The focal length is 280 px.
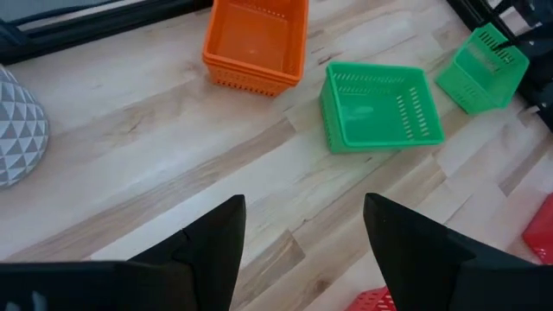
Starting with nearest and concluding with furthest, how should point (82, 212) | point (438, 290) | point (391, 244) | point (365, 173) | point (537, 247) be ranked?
point (438, 290), point (391, 244), point (82, 212), point (365, 173), point (537, 247)

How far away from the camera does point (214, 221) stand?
3.15 inches

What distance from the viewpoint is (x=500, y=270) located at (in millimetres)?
48

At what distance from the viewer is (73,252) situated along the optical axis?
10.46 inches

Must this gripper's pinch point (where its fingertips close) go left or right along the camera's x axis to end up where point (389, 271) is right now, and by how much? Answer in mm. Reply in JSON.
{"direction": "right", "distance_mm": 24}

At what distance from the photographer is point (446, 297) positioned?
0.200ft

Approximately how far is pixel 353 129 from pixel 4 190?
40.4 cm

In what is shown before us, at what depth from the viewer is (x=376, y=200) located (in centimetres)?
9.6

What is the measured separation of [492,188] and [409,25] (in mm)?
325

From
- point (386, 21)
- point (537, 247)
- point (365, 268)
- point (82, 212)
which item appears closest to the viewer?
point (82, 212)

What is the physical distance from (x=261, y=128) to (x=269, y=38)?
137 millimetres

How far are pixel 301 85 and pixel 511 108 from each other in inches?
17.34

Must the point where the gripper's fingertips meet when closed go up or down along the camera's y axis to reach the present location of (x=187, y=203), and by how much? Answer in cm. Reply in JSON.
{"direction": "down", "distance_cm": 3.1}

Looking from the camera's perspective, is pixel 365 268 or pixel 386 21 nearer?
pixel 365 268

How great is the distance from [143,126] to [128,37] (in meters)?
0.12

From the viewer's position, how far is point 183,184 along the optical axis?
1.032ft

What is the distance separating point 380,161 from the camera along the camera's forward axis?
0.40 metres

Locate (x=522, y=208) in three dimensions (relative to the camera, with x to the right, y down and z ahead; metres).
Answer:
(0.404, 0.083, 0.460)

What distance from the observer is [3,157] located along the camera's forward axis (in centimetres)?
23.1

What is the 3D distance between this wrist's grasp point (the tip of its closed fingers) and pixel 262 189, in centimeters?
23.3

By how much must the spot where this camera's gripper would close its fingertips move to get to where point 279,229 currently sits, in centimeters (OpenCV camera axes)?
(-1.0, 6.5, 22.1)

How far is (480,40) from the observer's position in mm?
523

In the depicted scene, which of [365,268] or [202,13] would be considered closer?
[365,268]

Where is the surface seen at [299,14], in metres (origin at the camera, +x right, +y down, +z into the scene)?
(0.027, -0.192, 0.371)

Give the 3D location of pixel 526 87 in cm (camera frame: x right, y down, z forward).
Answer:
(48.4, -13.9, 54.1)

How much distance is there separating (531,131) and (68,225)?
2.454 ft

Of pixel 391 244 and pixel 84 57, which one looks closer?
pixel 391 244
